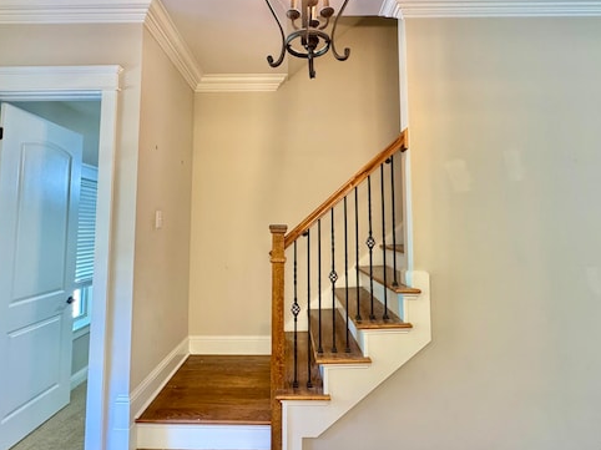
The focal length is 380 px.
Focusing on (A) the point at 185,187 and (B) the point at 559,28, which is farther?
(A) the point at 185,187

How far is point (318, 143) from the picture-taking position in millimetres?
3316

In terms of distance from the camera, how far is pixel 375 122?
3280 mm

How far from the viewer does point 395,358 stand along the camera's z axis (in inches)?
86.2

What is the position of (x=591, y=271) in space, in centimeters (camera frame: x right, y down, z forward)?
(167, 26, 224)

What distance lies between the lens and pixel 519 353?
2.24m

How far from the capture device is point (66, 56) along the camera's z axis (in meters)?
2.16

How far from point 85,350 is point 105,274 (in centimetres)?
214

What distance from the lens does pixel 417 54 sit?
2.28m

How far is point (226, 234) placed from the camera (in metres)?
3.38

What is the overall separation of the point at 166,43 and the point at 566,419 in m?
3.39

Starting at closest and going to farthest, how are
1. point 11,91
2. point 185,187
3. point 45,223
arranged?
point 11,91, point 45,223, point 185,187

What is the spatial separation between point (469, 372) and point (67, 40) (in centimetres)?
307

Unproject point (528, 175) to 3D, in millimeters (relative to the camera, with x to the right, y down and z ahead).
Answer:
(1339, -300, 2249)

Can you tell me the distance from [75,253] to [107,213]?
1.25 m

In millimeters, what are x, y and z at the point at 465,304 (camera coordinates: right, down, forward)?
(952, 455, 2243)

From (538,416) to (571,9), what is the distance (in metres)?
2.40

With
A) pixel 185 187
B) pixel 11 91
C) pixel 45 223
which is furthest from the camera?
pixel 185 187

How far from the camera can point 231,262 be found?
3.38m

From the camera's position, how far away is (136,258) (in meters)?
2.17

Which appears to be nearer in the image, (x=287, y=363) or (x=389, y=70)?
(x=287, y=363)

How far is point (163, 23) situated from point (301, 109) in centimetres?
135

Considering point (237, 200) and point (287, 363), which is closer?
point (287, 363)
